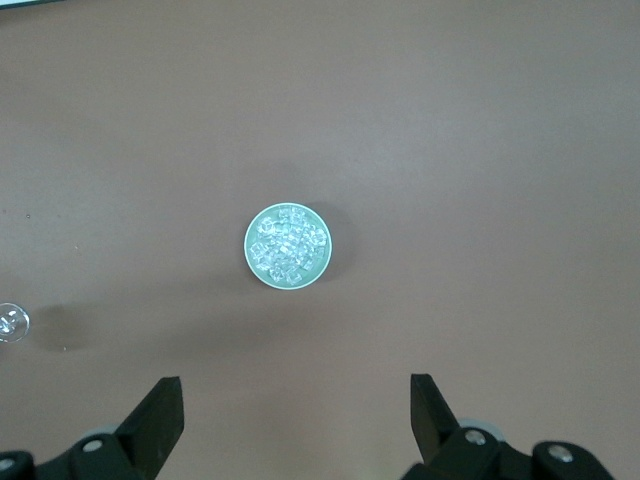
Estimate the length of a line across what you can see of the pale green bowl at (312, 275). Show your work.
Physical span ≈ 13.5 cm
Edges: (244, 246), (331, 246)
Apparent span = 331 - 244 = 87 px
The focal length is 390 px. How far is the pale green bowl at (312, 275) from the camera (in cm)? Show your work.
Depth = focal length × physical span / apparent span = 390 × 13.5 / 87 = 60.5 cm
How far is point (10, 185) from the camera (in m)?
0.64
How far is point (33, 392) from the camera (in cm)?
67.6
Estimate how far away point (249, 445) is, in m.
0.68
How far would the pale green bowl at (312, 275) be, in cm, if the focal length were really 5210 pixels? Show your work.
Depth = focal length × physical span / apparent span = 5210 × 13.5 / 87 = 808.4 cm
